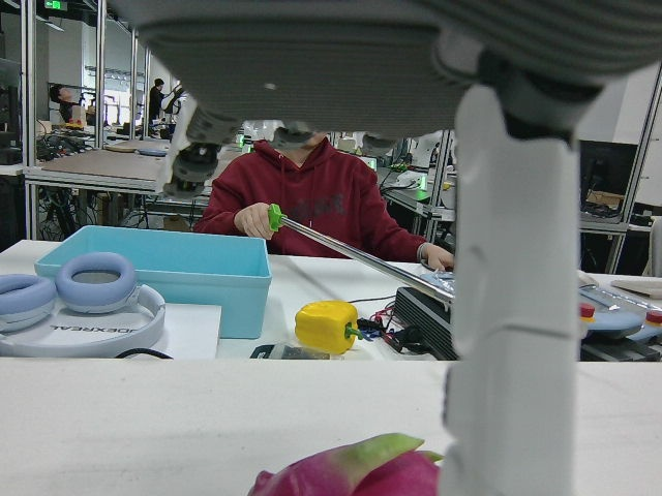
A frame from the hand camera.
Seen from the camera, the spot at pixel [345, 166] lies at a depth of 63 in.
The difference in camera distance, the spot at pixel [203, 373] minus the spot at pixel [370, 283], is -25 in.
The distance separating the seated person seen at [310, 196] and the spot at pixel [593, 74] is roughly 59 in.
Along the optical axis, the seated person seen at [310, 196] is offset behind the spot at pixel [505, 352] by 58 in.
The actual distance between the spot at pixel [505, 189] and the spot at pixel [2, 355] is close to 21 in.
